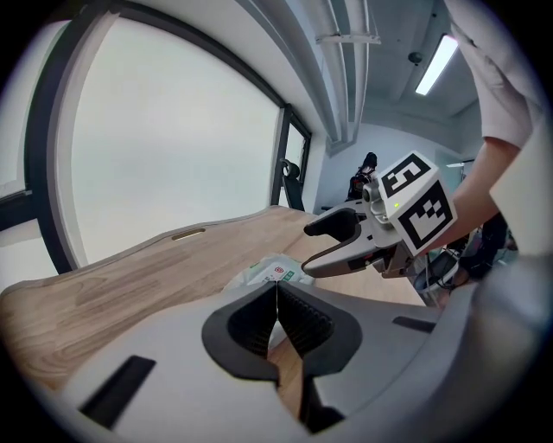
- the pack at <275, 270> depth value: 23.4 cm.
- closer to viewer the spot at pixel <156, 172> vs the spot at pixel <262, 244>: The spot at pixel <262, 244>.
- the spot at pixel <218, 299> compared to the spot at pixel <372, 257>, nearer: The spot at pixel <218, 299>.
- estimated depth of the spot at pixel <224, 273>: 25.9 cm.
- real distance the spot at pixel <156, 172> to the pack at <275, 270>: 72.6 cm.
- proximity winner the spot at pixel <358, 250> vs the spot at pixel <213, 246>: The spot at pixel <358, 250>.
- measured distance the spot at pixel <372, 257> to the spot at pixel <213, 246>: 36.5 cm.
